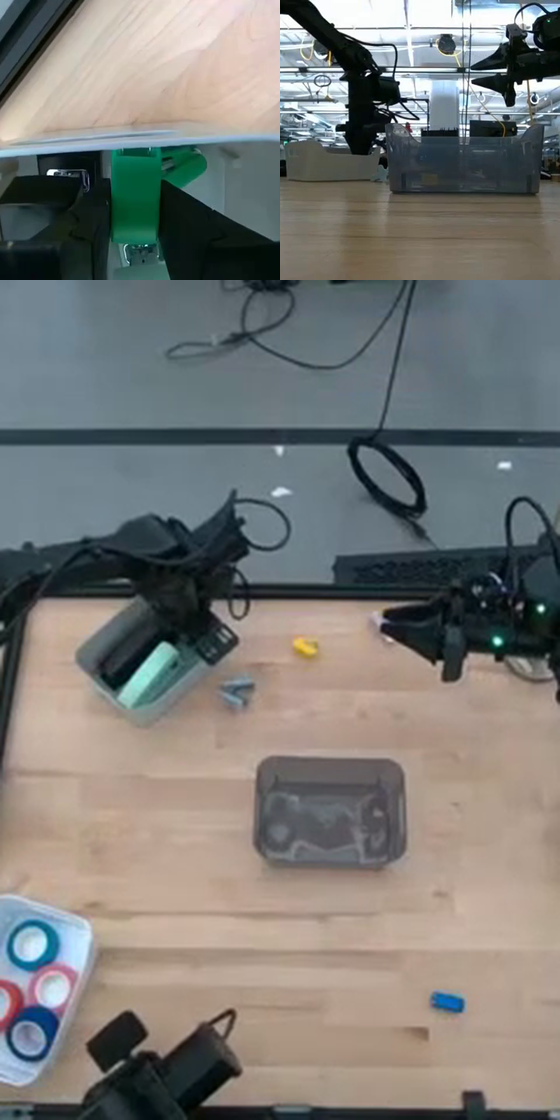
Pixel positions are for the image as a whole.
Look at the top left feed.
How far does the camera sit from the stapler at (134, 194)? 8.7 centimetres
